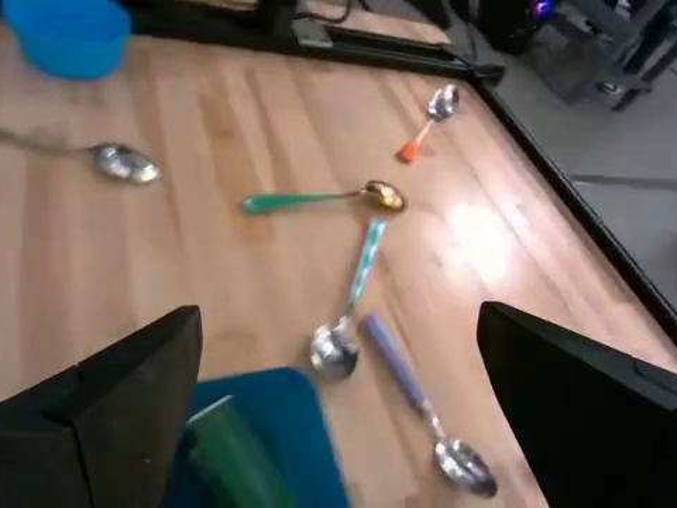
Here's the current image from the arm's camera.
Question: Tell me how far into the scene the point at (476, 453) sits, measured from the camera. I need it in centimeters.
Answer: 37.6 centimeters

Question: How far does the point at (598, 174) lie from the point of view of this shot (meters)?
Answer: 2.836 meters

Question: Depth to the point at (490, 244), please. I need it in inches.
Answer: 21.8 inches

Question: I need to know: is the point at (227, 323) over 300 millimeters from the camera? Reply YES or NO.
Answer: YES

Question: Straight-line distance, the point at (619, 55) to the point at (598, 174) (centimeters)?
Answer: 100.7 centimeters

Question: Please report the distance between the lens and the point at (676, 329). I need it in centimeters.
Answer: 56.4 centimeters

